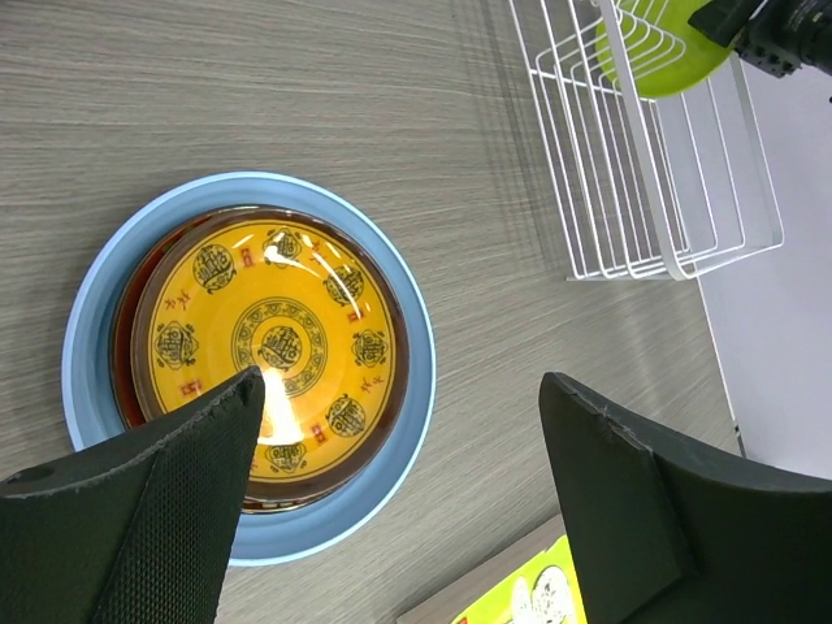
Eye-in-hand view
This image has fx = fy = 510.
Which way is the light blue plate at x=269, y=538 from the gripper, left or right?
Left.
Distance the end effector must still advance to come level with the yellow plate at x=267, y=289?
10.3 centimetres.
From the wrist camera, does the yellow plate at x=267, y=289 show up left or right of the gripper?
Left.
